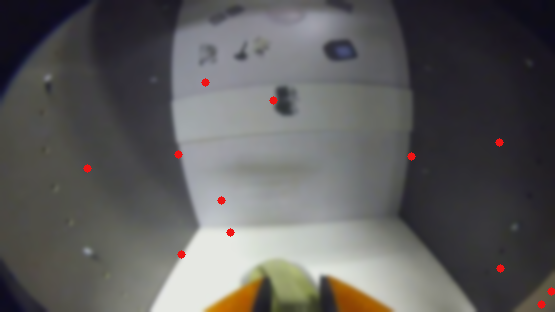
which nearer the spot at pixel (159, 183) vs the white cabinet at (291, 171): spot at pixel (159, 183)
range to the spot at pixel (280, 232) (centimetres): 29.4
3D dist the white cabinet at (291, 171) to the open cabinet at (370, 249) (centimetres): 16.2
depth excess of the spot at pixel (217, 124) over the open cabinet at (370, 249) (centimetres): 5.5
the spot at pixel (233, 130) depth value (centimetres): 28.6
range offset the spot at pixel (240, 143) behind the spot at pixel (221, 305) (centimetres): 20.0
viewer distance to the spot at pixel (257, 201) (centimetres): 31.0
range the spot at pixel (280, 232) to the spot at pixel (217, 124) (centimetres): 19.8
